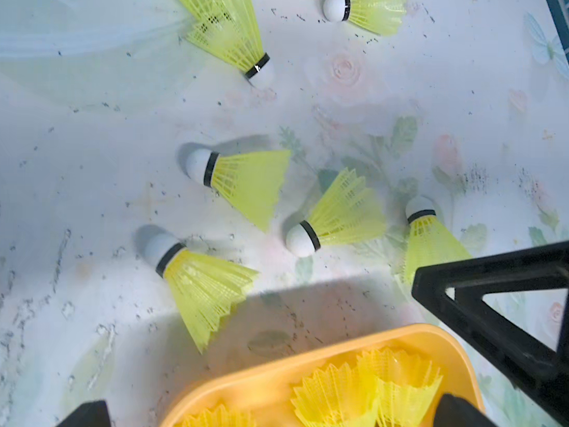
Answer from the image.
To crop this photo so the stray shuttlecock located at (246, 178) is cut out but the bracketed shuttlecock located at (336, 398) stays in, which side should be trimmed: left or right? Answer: Left
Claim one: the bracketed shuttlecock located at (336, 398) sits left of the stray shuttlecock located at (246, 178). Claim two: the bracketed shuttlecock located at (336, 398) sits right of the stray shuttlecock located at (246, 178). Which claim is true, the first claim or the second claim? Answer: The second claim
